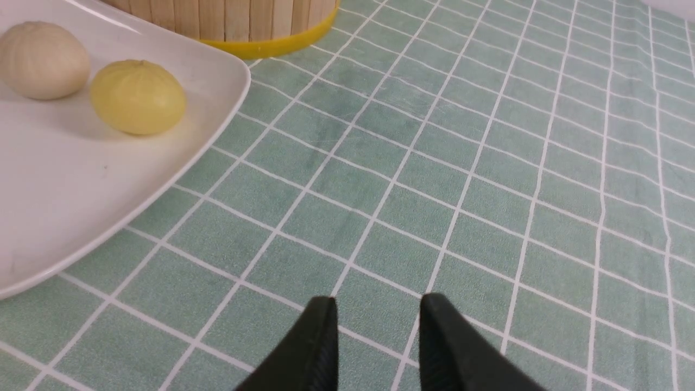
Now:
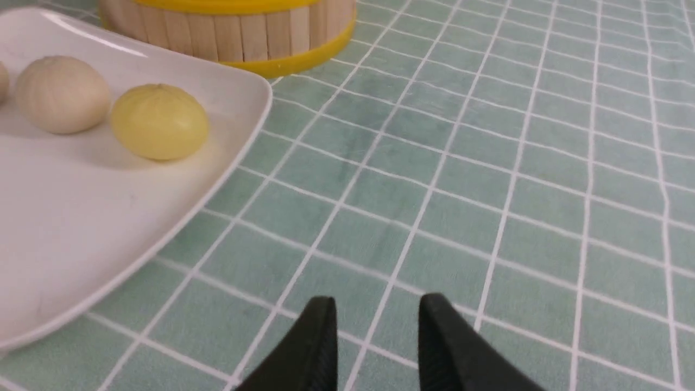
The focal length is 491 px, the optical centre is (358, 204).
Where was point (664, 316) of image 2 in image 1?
[588, 311]
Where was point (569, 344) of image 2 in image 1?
[501, 329]
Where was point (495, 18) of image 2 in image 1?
[473, 19]
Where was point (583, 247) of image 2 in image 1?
[524, 245]
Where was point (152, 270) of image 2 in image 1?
[123, 237]
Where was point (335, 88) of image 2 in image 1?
[312, 76]
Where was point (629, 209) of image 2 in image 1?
[570, 214]
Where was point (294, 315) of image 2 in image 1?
[257, 288]
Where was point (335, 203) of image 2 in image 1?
[302, 188]
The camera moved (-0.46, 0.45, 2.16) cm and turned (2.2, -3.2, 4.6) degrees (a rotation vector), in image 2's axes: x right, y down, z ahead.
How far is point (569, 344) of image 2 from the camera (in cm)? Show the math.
Same point in image 1: (501, 329)
Lens distortion: small
With the camera's turn undone = (501, 329) rotated by (-2.2, 3.2, -4.6) degrees = (544, 338)
Disparity in x = 544 - 569 = -25 px
Pixels from centre = 544 - 358 = 186 px
Depth = (focal length * move right - pixels from centre * move ahead) / disparity = (491 * (-0.46) - 186 * 2.16) / (-25) = (-225.86 - 401.76) / (-25) = -627.62 / (-25) = 25.1 cm
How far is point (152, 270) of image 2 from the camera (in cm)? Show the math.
Same point in image 1: (123, 237)
Lens distortion: small
With the camera's turn undone = (123, 237) rotated by (-2.2, 3.2, -4.6) degrees = (159, 272)
Disparity in x = 159 - 152 = 7 px, too small to triangulate
Depth ≈ 25.6 cm
